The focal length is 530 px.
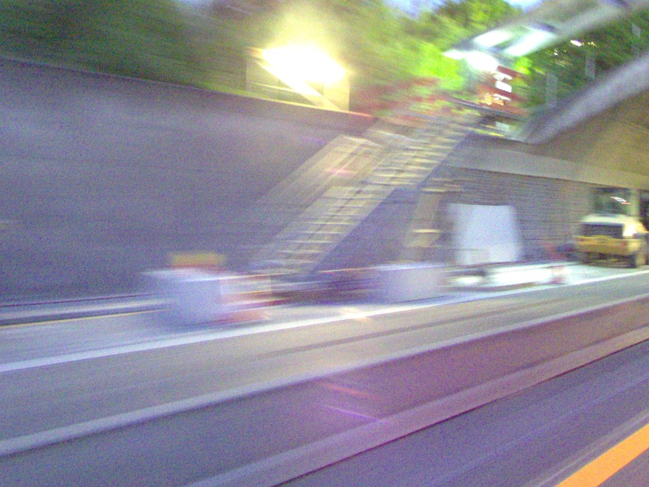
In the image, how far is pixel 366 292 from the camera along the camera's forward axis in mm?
10652

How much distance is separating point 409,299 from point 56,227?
6.33 m

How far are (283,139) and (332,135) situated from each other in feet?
4.69

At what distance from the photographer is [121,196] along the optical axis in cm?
971

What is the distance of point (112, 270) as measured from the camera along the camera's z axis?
9.46 meters

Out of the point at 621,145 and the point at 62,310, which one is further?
the point at 621,145

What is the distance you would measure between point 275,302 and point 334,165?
492 cm

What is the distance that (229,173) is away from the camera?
1116 centimetres

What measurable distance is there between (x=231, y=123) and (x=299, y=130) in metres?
1.73

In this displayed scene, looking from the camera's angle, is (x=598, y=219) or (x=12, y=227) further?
(x=598, y=219)

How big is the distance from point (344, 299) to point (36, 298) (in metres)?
5.13

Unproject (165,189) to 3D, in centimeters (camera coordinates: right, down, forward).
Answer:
(-313, -102, 1026)

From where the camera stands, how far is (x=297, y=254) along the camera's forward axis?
1064 cm

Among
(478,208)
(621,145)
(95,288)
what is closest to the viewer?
(95,288)

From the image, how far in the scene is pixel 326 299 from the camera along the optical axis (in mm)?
9658

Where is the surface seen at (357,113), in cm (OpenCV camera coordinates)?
(80, -307, 1274)

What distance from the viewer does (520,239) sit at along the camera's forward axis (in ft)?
60.7

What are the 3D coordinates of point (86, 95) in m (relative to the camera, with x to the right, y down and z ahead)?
(-4.11, -2.46, 8.94)

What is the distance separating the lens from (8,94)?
324 inches

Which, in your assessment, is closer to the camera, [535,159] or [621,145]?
[535,159]

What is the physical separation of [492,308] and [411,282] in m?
1.52

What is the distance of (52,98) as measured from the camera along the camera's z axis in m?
8.64

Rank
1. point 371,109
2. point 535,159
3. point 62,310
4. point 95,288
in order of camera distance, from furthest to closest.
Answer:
point 535,159 > point 371,109 > point 95,288 > point 62,310
